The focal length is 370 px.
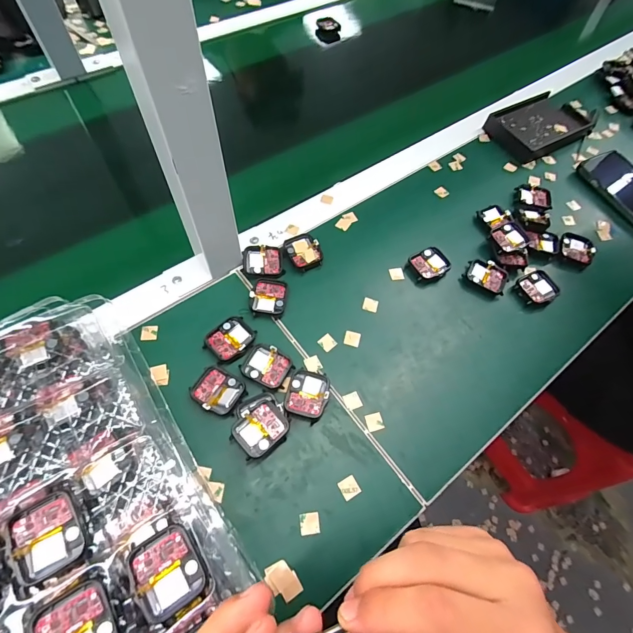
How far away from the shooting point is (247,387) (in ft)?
1.136

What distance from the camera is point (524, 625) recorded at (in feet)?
0.515

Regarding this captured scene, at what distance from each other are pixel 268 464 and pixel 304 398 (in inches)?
2.55

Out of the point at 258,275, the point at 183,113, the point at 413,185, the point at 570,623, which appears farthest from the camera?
the point at 570,623

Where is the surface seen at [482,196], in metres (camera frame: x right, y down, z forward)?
(0.220, -0.160, 0.488)

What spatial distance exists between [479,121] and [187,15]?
0.483m

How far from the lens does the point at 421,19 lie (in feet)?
4.755

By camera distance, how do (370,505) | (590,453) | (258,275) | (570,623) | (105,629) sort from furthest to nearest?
(570,623) > (590,453) > (258,275) > (370,505) > (105,629)

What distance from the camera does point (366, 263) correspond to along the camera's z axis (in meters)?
0.429

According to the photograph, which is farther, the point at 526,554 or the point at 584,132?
the point at 526,554

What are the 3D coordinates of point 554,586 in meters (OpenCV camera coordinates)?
(0.598, 0.677, 0.925)

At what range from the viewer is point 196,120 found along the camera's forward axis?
261 mm

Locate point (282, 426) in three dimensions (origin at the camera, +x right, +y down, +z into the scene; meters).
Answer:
(-0.030, 0.097, 0.322)

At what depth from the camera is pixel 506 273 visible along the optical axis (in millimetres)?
420

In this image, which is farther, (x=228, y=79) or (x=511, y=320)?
(x=228, y=79)

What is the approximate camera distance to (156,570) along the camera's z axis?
222 mm

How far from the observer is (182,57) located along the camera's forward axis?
0.224 m

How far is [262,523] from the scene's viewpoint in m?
0.303

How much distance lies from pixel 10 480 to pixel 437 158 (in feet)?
1.866

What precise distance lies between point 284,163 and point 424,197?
0.210m

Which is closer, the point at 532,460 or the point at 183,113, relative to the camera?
the point at 183,113

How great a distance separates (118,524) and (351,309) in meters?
0.271

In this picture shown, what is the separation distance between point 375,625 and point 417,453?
0.185 metres
